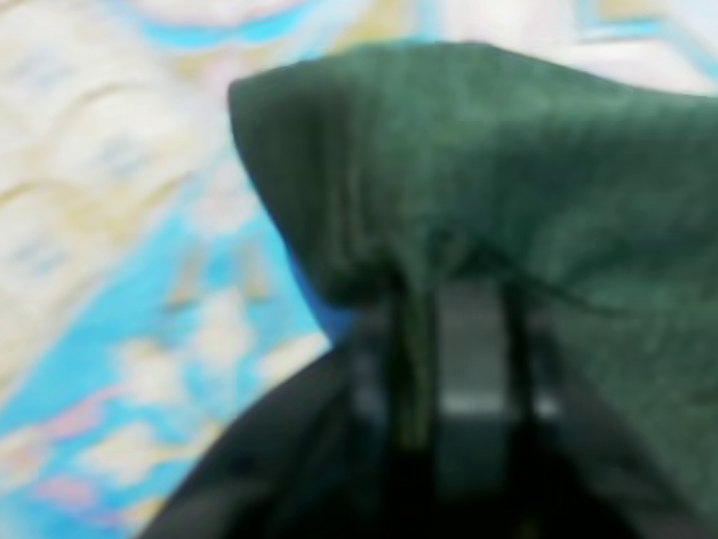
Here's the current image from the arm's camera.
### Guess how far the spot at (153, 192) is from the lens. (in metres) No need to be exact. Answer in a sentence.
The distance from the camera to the spot at (153, 192) comes out to 0.19 m.

### need distance the spot at (495, 451) to the spot at (505, 14)
(in metres) No need to be exact. Answer in a sentence.
A string stretched from the spot at (495, 451) to the spot at (505, 14) would measure 0.12 m.

### Could you check which is nearer to the camera, the spot at (78, 386) or the spot at (495, 451)? Answer in a sentence.
Depth-wise, of the spot at (78, 386) and the spot at (495, 451), the nearer is the spot at (495, 451).

### Tell me the distance from the viewpoint to the spot at (130, 333). (in metres) No need to be exact. Answer in a sentence.
As far as I can tell, the spot at (130, 333) is 0.19 m from the camera.

### What's the depth to the spot at (98, 364)? (in metres) No need to be exact. Answer in a sentence.
The picture puts the spot at (98, 364) at a depth of 0.19 m.

### Tell me the distance from the viewpoint to the spot at (113, 514). (in metres) No need to be exact. Answer in a sentence.
From the lens, the spot at (113, 514) is about 0.18 m away.

